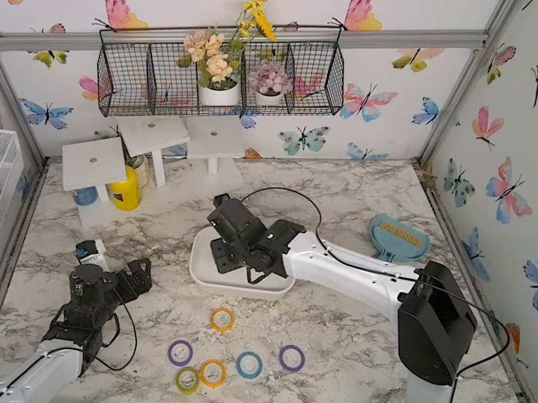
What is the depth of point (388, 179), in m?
1.20
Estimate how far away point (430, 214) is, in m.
1.12
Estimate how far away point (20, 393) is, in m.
0.48
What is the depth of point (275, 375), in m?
0.84
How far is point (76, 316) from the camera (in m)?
0.68
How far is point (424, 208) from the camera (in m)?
1.13
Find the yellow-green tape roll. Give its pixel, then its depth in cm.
(187, 391), 81.7 cm
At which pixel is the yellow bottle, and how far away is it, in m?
(126, 196), 1.044 m
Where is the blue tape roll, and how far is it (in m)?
(249, 365), 0.857 m
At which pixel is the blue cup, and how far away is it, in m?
(88, 196), 1.078 m
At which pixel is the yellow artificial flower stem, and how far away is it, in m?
(253, 16), 0.833 m
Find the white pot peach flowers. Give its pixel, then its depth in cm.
(217, 62), 82.8 cm
